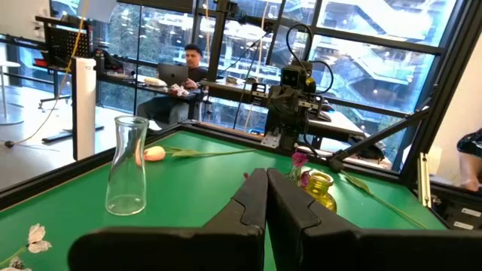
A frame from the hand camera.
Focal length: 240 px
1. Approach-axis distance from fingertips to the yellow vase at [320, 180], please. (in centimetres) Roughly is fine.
~19 centimetres.
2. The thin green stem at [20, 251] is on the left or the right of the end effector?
Left.
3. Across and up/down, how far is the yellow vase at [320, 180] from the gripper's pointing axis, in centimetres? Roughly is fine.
Right 9 centimetres and down 11 centimetres.
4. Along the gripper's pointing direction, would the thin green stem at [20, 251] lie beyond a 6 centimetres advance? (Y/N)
Y.
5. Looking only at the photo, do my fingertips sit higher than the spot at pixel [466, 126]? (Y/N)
N.
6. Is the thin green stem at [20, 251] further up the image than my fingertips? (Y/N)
N.
